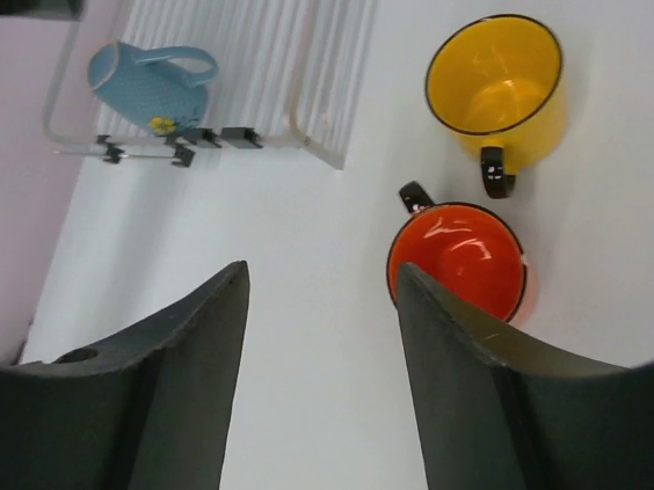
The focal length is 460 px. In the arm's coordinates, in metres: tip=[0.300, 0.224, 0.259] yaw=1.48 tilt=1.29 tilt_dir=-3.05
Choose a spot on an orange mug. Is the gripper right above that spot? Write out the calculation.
Orange mug: pixel (459, 261)
Where the gripper would land: (494, 333)
Gap right in the image: about -0.015 m
Gap up in the image: about 0.053 m
Image right, in the arm's axes = (cos(yaw), sin(yaw)) = (cos(1.48), sin(1.48)) = (0.091, 0.996)
Image up, in the arm's axes = (-sin(yaw), cos(yaw)) = (-0.996, 0.091)
Move = gap right * image right + gap up * image up = -0.015 * (0.091, 0.996) + 0.053 * (-0.996, 0.091) = (-0.054, -0.010) m
Goal = tip + move = (0.300, 0.224) + (-0.054, -0.010) = (0.246, 0.214) m
Distance to move = sqrt((-0.054)^2 + (-0.010)^2) = 0.055 m
Lined up (within 0.02 m)? 0.055 >= 0.02, so no
